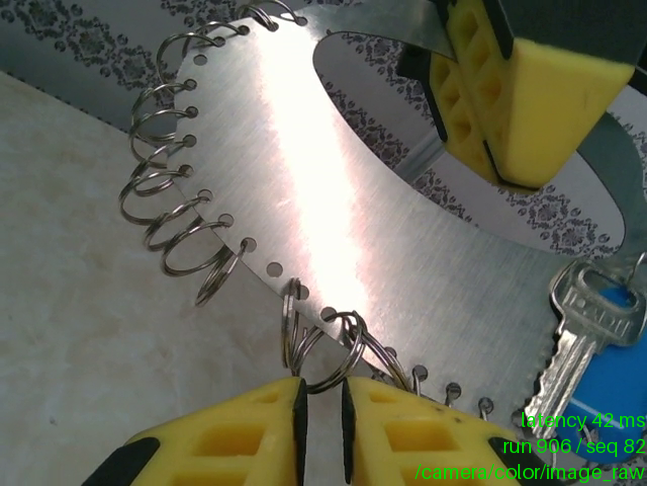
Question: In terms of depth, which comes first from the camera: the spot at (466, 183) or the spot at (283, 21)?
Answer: the spot at (283, 21)

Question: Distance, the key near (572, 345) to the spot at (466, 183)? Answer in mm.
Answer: 714 mm

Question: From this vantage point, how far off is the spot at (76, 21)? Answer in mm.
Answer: 529 mm

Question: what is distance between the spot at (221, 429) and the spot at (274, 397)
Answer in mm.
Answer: 13 mm

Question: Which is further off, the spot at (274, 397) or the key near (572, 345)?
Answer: the key near (572, 345)

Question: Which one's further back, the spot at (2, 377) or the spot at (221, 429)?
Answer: the spot at (2, 377)

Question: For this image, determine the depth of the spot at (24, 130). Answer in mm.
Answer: 450 mm

